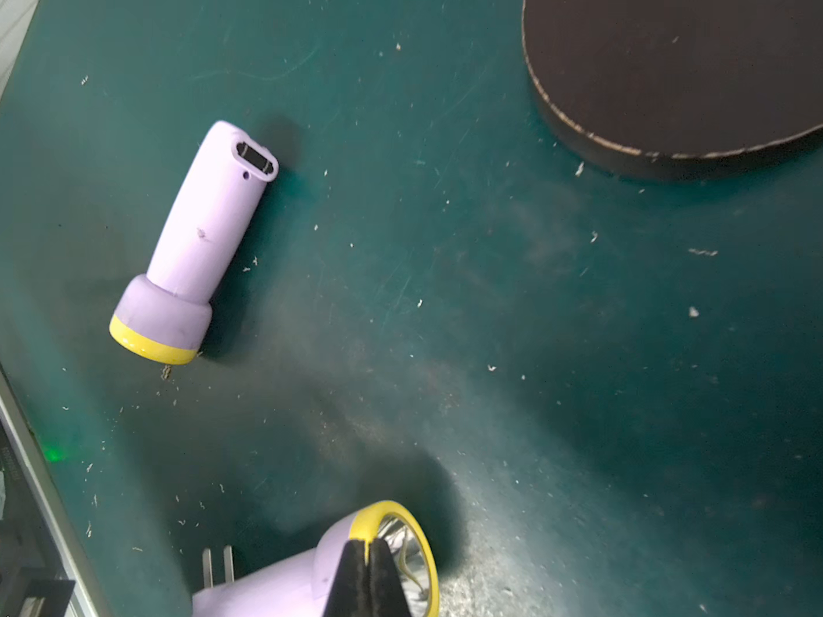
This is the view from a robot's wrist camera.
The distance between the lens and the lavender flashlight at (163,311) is 0.204 meters.
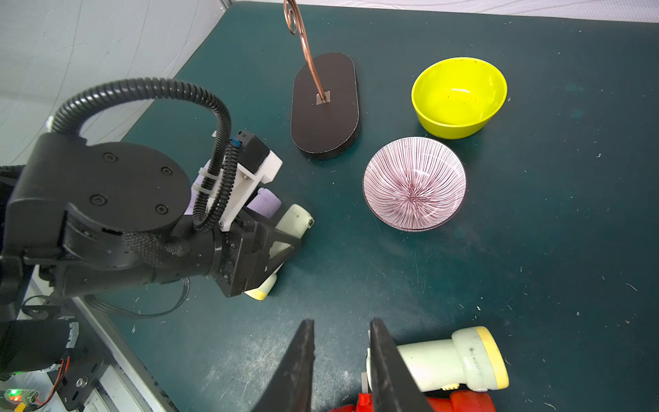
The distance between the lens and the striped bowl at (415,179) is 0.315 meters.
